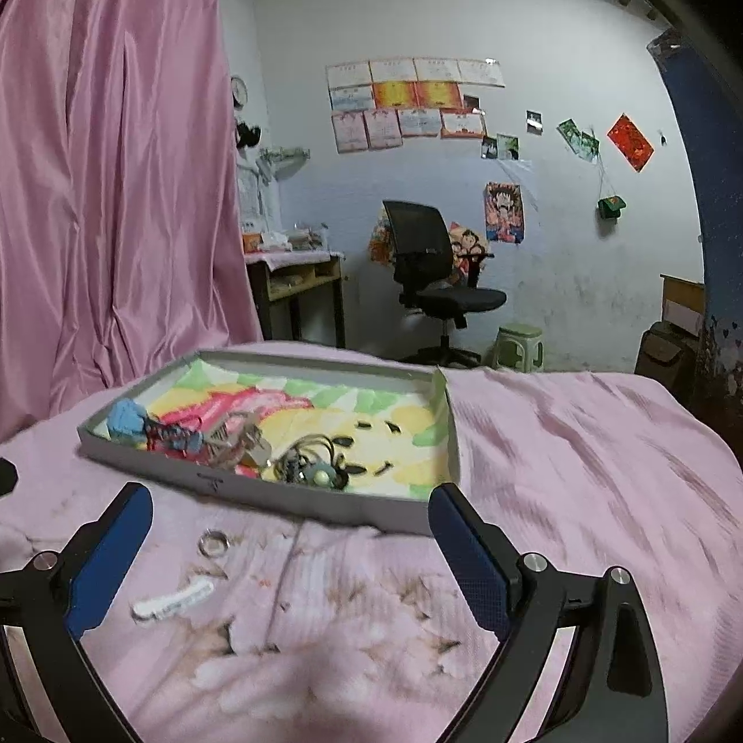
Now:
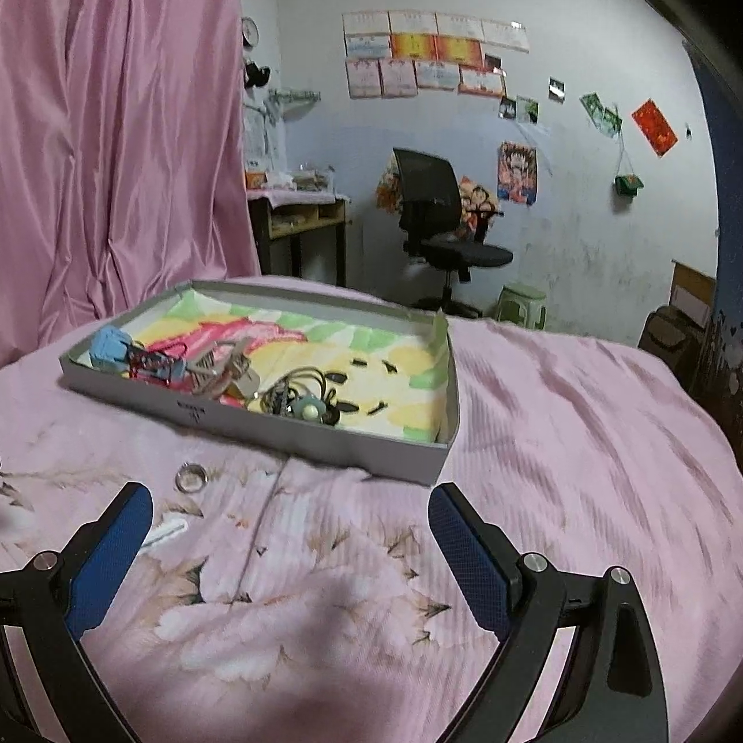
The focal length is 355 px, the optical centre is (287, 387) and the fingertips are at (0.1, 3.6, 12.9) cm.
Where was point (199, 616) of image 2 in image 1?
[232, 666]
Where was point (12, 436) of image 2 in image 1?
[35, 503]
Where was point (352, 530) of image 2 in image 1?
[367, 583]
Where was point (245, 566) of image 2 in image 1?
[271, 620]
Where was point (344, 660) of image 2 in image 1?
[367, 695]
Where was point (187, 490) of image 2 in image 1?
[211, 555]
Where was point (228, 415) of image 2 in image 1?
[245, 485]
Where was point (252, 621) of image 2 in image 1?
[281, 667]
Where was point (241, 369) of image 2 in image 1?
[254, 439]
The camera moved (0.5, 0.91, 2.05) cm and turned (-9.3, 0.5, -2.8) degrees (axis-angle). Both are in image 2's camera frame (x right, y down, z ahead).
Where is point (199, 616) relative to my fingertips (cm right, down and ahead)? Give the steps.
Match in image 1: (232, 666)
Lens distortion: too large to triangulate
Depth ≈ 13.4 cm
Right of the camera ≈ -4.0 cm
Down from the camera ≈ 10.4 cm
From the fingertips = (right, down, depth) − fingertips = (-4.0, 10.4, 13.4) − (0.1, 3.6, 12.9) = (-4.1, 6.8, 0.5) cm
Between the fingers? no
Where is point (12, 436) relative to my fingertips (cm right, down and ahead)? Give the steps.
Match in image 1: (35, 503)
Lens distortion: too large to triangulate
Depth ≈ 22.0 cm
Right of the camera ≈ -22.1 cm
Down from the camera ≈ 3.9 cm
From the fingertips = (right, down, depth) − fingertips = (-22.1, 3.9, 22.0) − (0.1, 3.6, 12.9) = (-22.2, 0.3, 9.1) cm
Between the fingers? no
